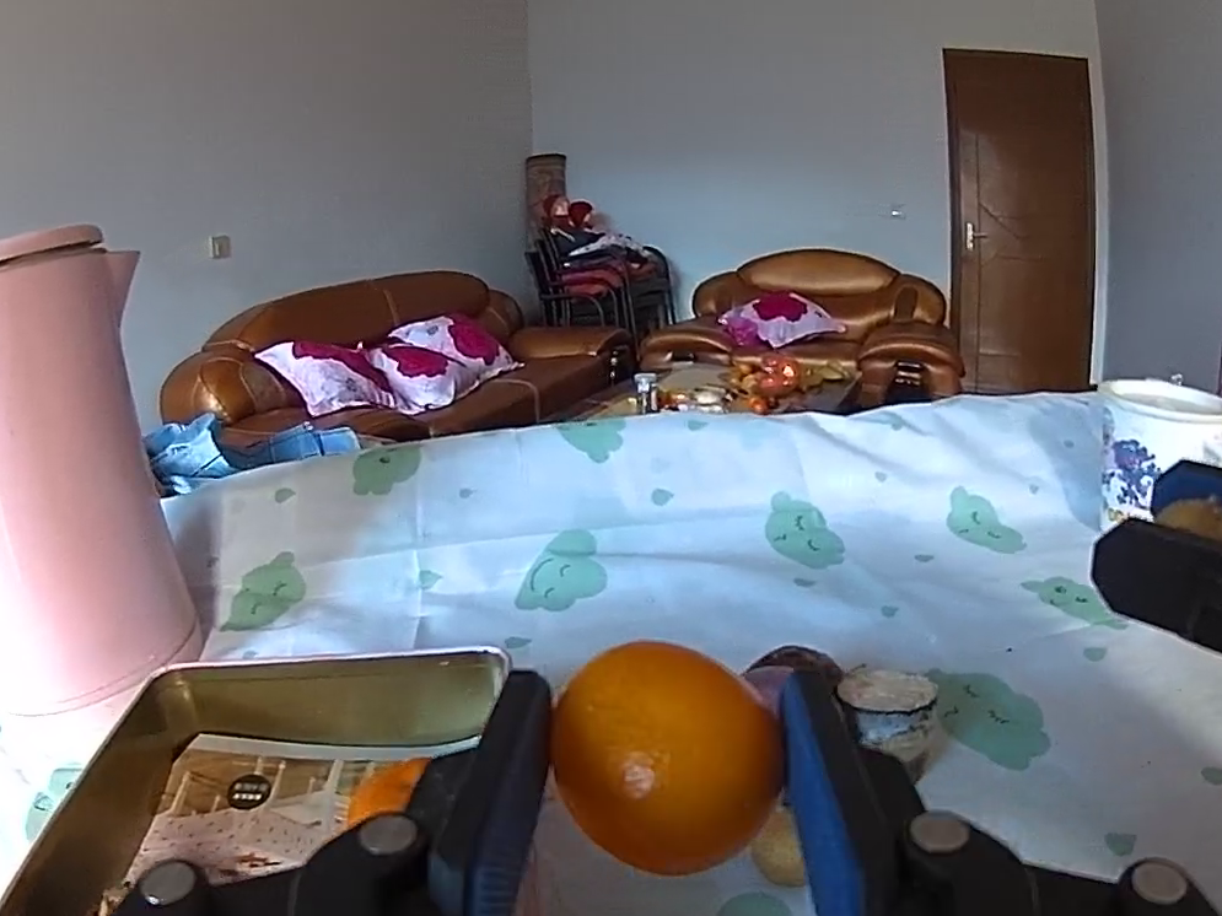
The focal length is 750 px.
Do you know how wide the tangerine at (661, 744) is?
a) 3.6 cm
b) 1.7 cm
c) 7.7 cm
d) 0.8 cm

a)

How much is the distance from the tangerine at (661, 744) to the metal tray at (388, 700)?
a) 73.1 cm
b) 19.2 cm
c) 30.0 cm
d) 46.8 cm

b)

